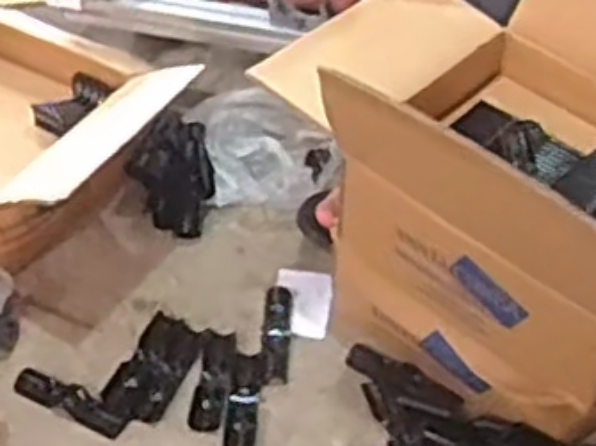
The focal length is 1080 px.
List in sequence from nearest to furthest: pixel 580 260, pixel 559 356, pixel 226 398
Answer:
1. pixel 580 260
2. pixel 559 356
3. pixel 226 398

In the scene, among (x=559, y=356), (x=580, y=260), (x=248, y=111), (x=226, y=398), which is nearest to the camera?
(x=580, y=260)

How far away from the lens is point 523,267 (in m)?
0.914

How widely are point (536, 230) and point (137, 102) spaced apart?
0.560m

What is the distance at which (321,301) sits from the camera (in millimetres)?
1240

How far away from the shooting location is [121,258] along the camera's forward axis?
128.8 cm

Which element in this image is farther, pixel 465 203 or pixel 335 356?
pixel 335 356

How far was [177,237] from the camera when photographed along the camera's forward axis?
130.4 cm

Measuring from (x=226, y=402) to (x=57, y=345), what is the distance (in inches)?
8.06

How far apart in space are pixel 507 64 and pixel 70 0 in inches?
22.45

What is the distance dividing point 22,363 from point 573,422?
57.7 centimetres

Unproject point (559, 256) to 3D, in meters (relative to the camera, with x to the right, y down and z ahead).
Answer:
(0.209, 0.027, 0.861)

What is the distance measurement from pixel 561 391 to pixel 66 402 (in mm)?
499

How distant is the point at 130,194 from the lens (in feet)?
4.385

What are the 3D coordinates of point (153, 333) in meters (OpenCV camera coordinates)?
(-0.158, 0.121, 1.212)

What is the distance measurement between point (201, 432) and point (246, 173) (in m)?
0.364

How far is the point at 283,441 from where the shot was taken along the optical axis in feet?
3.641

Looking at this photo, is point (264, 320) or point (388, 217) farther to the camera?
point (264, 320)

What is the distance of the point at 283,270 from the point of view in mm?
1268

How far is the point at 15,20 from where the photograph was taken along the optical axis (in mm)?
1442

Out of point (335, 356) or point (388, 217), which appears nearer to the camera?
point (388, 217)

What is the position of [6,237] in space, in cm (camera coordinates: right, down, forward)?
(-32.5, 1.5, 122.7)

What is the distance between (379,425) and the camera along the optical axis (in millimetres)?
1112
